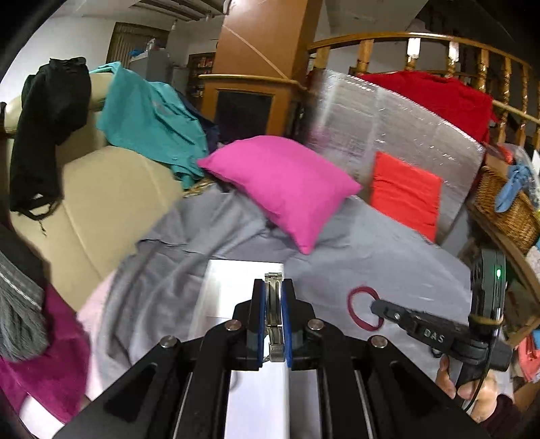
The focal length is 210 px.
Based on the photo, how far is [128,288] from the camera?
32.1 centimetres

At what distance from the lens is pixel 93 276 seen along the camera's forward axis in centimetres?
29.7

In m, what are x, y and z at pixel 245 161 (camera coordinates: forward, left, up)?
(0.513, 0.062, 0.181)

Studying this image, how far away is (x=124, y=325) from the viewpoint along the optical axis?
270 millimetres

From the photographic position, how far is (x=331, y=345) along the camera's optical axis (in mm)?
62

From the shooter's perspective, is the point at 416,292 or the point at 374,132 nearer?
the point at 416,292

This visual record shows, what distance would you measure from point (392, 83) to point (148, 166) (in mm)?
1084

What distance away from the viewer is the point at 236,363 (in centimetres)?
6.3

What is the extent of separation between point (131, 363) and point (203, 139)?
65.5 centimetres

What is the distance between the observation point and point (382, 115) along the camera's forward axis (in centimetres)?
77.7

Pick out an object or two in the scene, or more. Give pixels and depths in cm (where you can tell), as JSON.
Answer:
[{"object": "white box", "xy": [243, 290], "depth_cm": 37.8}, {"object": "grey sheet", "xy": [388, 243], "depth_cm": 64.8}, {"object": "silver metal watch", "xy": [273, 317]}, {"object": "pink pillow", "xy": [287, 189], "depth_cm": 48.7}]

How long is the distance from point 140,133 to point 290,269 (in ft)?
1.806

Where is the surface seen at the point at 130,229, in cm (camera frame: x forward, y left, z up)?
(39.7, 31.6, 0.6)

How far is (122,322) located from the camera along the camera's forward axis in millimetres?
272

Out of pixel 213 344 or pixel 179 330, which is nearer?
pixel 213 344

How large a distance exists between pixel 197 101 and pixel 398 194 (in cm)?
470.3

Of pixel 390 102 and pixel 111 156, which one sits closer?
pixel 111 156

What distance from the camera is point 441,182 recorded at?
2.622ft
